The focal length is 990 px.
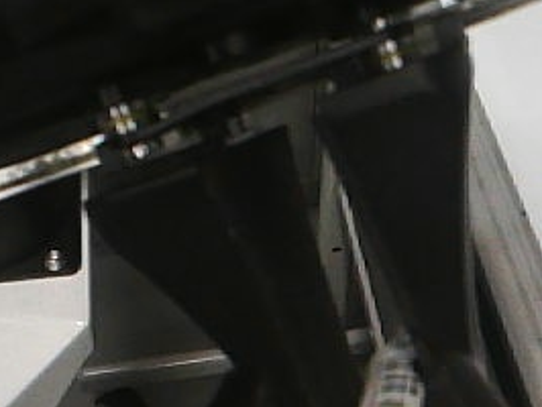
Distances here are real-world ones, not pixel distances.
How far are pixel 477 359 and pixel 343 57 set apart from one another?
5.3cm

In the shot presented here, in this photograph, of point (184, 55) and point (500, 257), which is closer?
point (184, 55)

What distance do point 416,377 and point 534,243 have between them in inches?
7.10

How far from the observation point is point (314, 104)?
0.504ft

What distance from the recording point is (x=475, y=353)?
0.518ft

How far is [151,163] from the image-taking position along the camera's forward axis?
15.4 centimetres

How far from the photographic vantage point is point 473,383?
0.341ft

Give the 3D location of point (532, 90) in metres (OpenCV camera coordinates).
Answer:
(0.092, -0.040, 0.344)

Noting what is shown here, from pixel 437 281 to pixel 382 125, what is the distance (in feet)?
0.084

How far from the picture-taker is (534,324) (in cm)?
30.4

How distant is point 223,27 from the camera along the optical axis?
14.7 cm

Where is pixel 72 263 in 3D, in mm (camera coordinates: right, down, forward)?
(-85, 26, 443)

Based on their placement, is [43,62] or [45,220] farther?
[45,220]

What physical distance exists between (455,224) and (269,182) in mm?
29

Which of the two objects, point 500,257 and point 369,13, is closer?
point 369,13

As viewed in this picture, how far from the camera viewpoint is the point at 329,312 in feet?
0.519

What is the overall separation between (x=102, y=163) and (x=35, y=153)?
0.010 meters

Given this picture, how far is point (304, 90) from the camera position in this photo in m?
0.154

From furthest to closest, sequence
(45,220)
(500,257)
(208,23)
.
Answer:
1. (45,220)
2. (500,257)
3. (208,23)

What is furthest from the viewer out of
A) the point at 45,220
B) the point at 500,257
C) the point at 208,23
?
the point at 45,220

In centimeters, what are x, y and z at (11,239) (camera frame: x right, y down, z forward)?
(-11.0, 1.5, 43.8)

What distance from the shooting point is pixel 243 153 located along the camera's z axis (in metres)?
0.152

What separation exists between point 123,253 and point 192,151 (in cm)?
2.1
